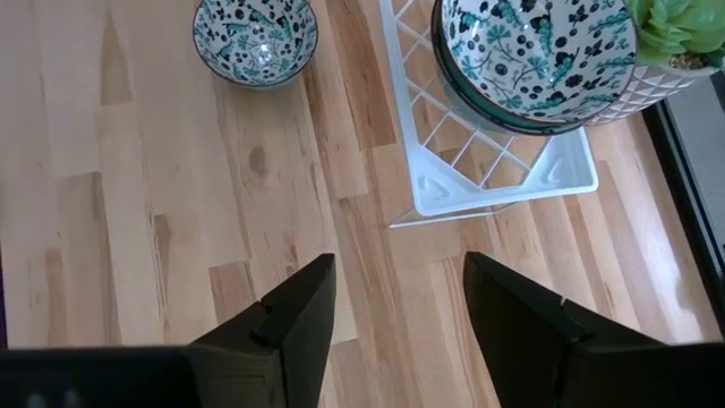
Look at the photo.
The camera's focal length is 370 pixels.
1. I'm trying to tell which is farther from the camera, pixel (485,159) or pixel (402,86).
pixel (485,159)
2. Say the depth of pixel (175,126). Measure in inches. Roughly is fine.
about 15 inches
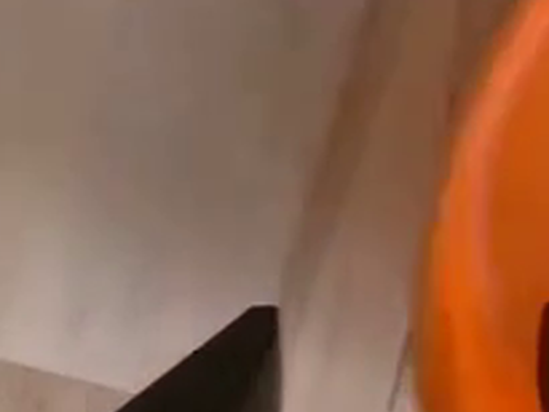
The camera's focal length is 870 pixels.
3. Say the depth of pixel (60,127). Measure in inches. Roughly is fine.
about 5 inches
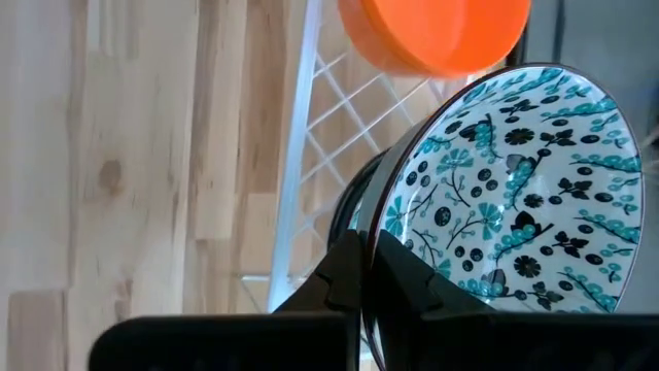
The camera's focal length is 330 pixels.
4. Say the depth of pixel (253,79). Measure in inches. Roughly is fine.
about 14 inches
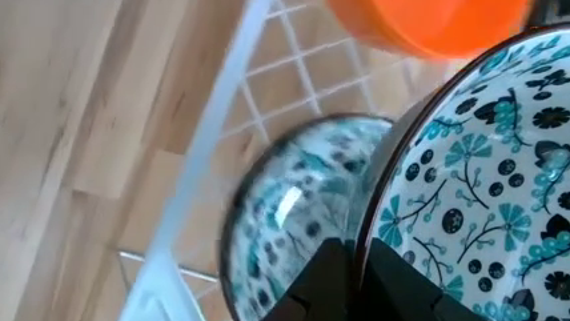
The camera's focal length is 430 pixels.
5. Say the depth of pixel (454,143). Measure in inches. Roughly is fine.
about 6 inches
